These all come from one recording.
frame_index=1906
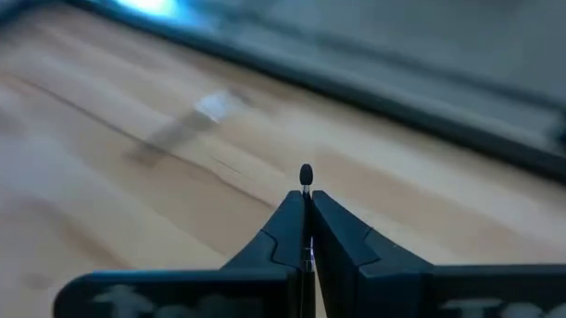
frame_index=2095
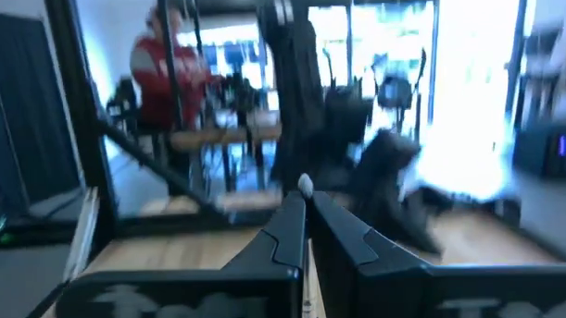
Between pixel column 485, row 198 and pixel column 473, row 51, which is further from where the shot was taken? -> pixel column 473, row 51
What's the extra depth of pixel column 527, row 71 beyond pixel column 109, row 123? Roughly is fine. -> 107 inches
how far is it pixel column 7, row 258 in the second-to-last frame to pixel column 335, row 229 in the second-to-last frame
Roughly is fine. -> 12 inches
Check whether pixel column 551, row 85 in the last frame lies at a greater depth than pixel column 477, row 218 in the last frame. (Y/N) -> Y
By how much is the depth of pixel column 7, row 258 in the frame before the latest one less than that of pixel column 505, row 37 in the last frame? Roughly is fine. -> 127 inches
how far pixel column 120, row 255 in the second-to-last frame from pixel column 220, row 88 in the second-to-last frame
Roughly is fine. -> 8 inches
